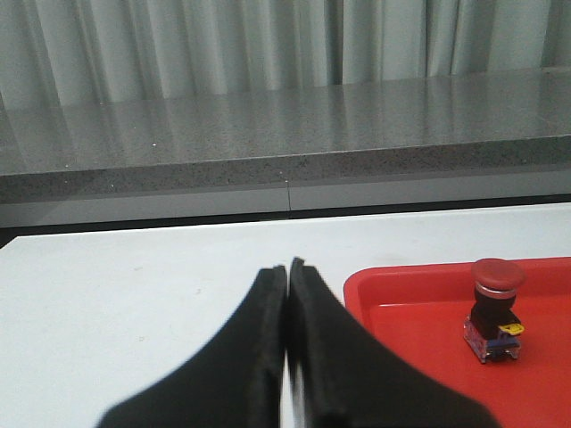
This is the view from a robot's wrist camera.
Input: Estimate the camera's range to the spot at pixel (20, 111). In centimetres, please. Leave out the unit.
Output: 116.1
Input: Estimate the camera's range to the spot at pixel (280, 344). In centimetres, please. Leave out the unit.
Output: 9.1
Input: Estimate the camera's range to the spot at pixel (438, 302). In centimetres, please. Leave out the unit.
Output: 42.4
